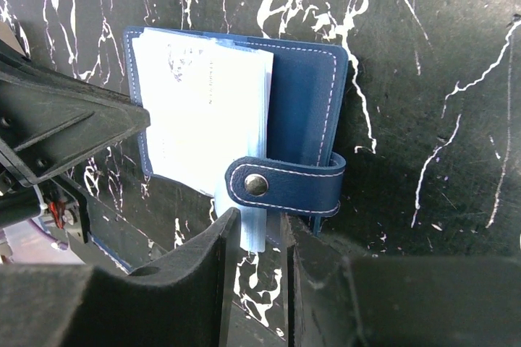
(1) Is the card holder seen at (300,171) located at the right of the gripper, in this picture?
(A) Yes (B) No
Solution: (A)
